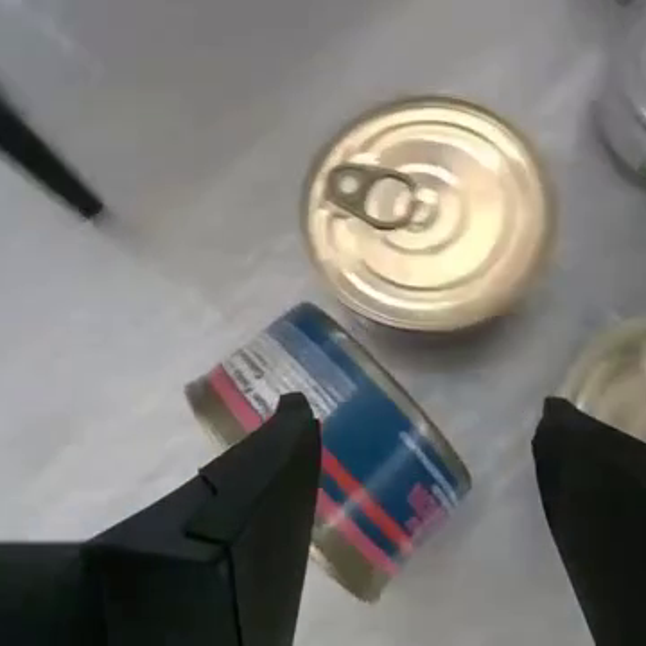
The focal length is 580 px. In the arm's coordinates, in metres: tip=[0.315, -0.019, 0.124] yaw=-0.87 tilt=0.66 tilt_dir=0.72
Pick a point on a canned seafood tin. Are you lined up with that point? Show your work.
Canned seafood tin: at (395, 476)
Where the gripper would land if it went straight down: (415, 452)
Gap right in the picture ≈ -0.005 m
Gap up in the picture ≈ -0.006 m
Picture right, in the arm's axes = (cos(yaw), sin(yaw)) = (cos(-0.87), sin(-0.87)) = (0.645, -0.764)
Picture up, in the arm's axes = (-sin(yaw), cos(yaw)) = (0.764, 0.645)
Move = gap right × picture right + gap up × picture up = -0.005 × (0.645, -0.764) + (-0.006) × (0.764, 0.645) = (-0.008, 0.000) m
Target = tip + move = (0.315, -0.019) + (-0.008, 0.000) = (0.307, -0.019) m
Distance to move = √((-0.008)² + 0.000²) = 0.008 m
Lined up (within 0.02 m)? 0.008 < 0.02, so yes
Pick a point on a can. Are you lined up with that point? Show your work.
Can: at (427, 218)
Where the gripper would land if it went straight down: (415, 452)
Gap right in the picture ≈ 0.008 m
Gap up in the picture ≈ 0.084 m
Picture right, in the arm's axes = (cos(yaw), sin(yaw)) = (cos(-0.87), sin(-0.87)) = (0.645, -0.764)
Picture up, in the arm's axes = (-sin(yaw), cos(yaw)) = (0.764, 0.645)
Move = gap right × picture right + gap up × picture up = 0.008 × (0.645, -0.764) + 0.084 × (0.764, 0.645) = (0.069, 0.048) m
Target = tip + move = (0.315, -0.019) + (0.069, 0.048) = (0.384, 0.029) m
Distance to move = √(0.069² + 0.048²) = 0.084 m
Lined up (within 0.02 m)? 0.084 ≥ 0.02, so no
